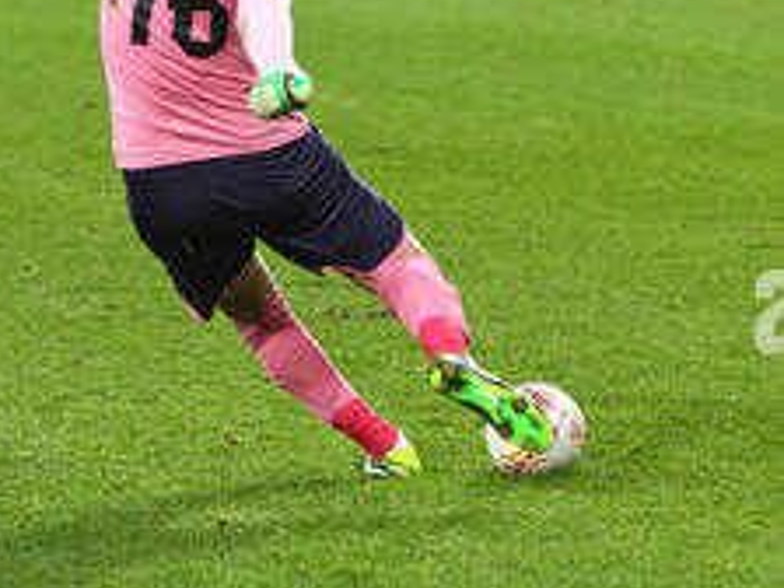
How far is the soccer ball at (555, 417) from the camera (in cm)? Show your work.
Opposite edges: (484, 430), (588, 430)
Real size ~ 28.8 cm
Size in pixels = 588 - 484 = 104 px
Focal length ~ 5240 px
Distance from the camera = focal length * real size / size in pixels = 5240 * 28.8 / 104 = 1451.1 cm
